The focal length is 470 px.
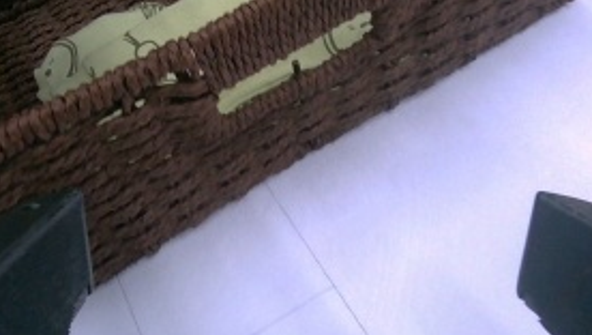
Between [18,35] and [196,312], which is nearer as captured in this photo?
[196,312]

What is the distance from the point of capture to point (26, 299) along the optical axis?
67 millimetres

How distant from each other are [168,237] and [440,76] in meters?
0.17

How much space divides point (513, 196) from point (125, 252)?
0.627ft

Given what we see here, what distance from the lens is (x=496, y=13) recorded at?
25.9cm

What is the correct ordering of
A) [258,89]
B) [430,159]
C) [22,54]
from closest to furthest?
[258,89] → [430,159] → [22,54]

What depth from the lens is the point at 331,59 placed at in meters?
0.21

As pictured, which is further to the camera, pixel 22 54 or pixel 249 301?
pixel 22 54

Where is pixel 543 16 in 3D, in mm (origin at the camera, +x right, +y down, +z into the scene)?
(143, -87, 283)

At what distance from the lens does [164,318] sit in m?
0.22

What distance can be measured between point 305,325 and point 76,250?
5.80 inches

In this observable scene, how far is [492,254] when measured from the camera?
0.22 metres

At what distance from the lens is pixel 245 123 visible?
200 mm

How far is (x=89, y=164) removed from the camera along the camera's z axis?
0.17 meters

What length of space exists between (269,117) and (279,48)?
0.05 meters

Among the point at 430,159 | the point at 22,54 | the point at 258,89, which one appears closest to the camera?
the point at 258,89

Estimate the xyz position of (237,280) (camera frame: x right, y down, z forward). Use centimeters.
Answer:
(-2.9, 5.6, 22.6)

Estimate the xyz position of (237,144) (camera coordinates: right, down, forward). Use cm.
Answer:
(-2.8, -1.1, 21.9)

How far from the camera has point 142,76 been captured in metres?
0.15

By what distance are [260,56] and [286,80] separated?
0.110 ft

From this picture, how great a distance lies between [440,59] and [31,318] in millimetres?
234

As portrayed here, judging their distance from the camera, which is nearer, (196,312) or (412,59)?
(196,312)

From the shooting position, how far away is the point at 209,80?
0.17 metres
